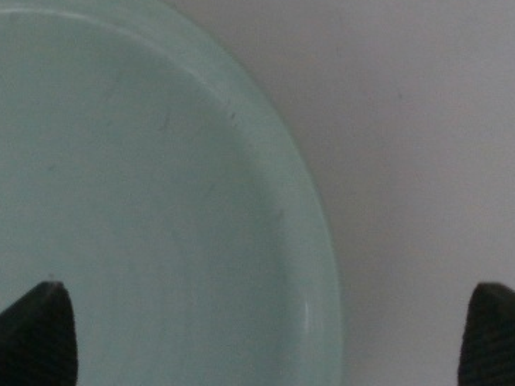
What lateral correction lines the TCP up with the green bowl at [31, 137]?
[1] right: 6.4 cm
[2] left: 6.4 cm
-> 2
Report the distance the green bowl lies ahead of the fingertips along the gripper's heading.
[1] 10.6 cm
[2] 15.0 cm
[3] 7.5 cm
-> 3
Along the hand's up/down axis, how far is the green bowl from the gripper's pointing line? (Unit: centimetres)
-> up: 1.4 cm
